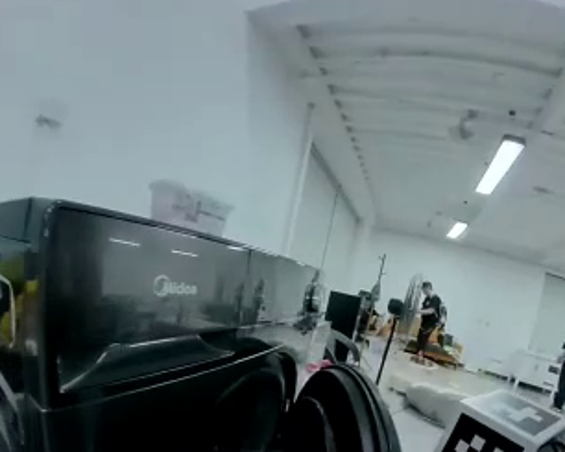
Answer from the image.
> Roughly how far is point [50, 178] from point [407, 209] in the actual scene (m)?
About 5.43 m.
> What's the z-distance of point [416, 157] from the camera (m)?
About 3.46 m.
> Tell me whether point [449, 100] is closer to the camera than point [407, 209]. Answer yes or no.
Yes.
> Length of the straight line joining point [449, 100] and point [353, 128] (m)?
About 1.15 m.
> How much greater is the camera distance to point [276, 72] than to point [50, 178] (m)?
About 1.26 m.
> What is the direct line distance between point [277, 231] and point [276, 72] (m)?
About 1.22 m.
